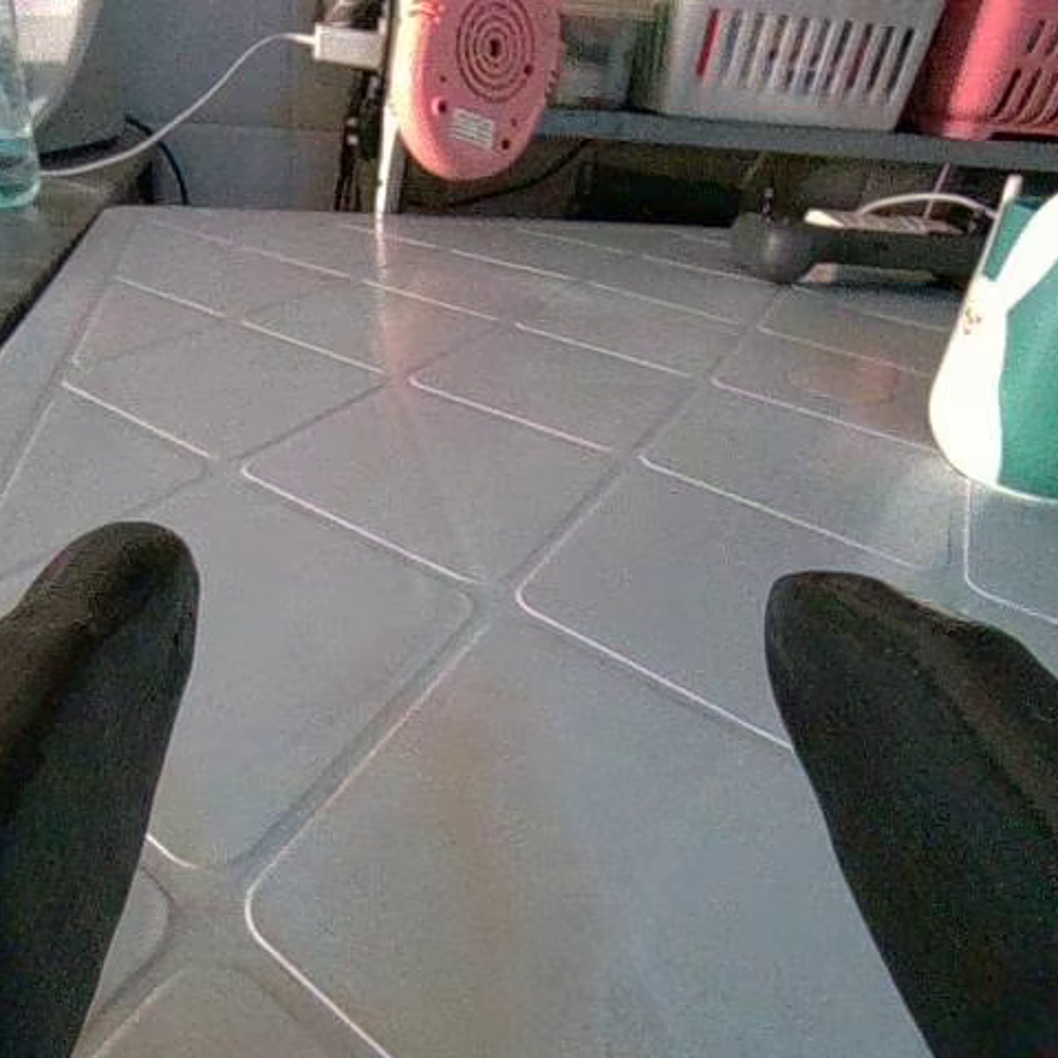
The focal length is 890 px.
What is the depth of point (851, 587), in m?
0.091
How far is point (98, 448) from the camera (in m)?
0.293
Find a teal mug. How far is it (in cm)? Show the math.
Location: (1030, 384)
Edge pixels: (1028, 199), (1028, 494)
Apparent span = 494 - 199 = 295 px
True span ≈ 10.2 cm
Depth = focal length · true span / apparent span = 890 · 10.2 / 295 = 30.8 cm
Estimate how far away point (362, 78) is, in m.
0.778
